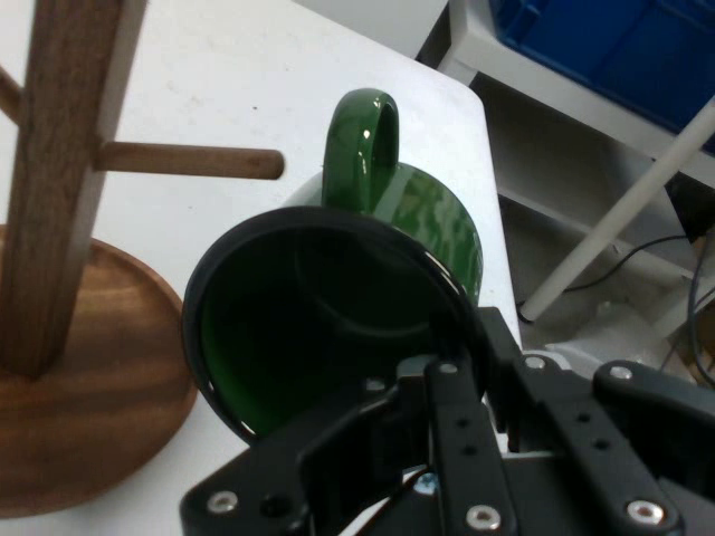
- estimated depth of the mug @ column 334, row 325 (centimetres): 24.4
- the spot at pixel column 531, row 267 depth beyond the spot at pixel column 628, row 380 (centimetres): 138.5
- the spot at pixel column 74, row 292 camera range (centimetres): 26.6
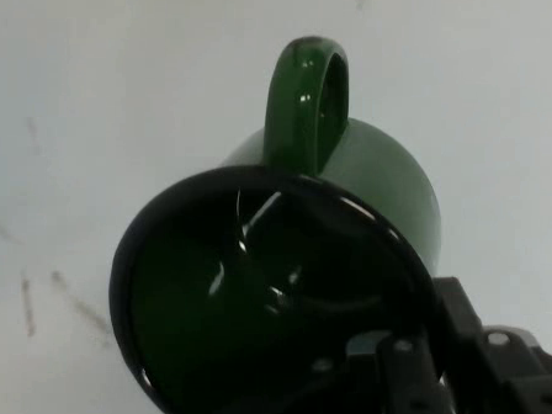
- estimated depth of the mug @ column 280, row 272 (centimetres): 23.4
- the spot at pixel column 196, row 26 depth beyond the spot at pixel column 142, row 366 (centimetres): 14.9
- the spot at pixel column 59, row 175 camera range (centimetres): 35.0
